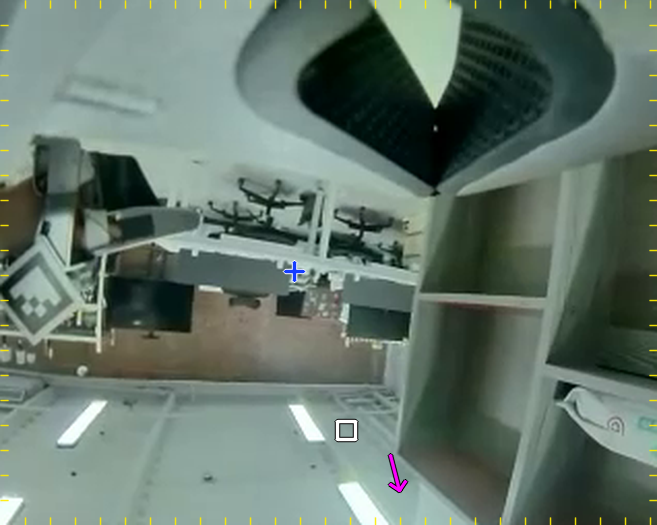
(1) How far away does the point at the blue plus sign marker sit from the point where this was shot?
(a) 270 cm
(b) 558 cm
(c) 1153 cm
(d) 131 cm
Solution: a
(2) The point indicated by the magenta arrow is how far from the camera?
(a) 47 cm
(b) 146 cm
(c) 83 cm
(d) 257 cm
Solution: d
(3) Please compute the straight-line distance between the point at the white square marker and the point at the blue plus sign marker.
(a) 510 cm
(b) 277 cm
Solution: b
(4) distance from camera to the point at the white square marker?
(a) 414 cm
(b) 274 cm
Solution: a
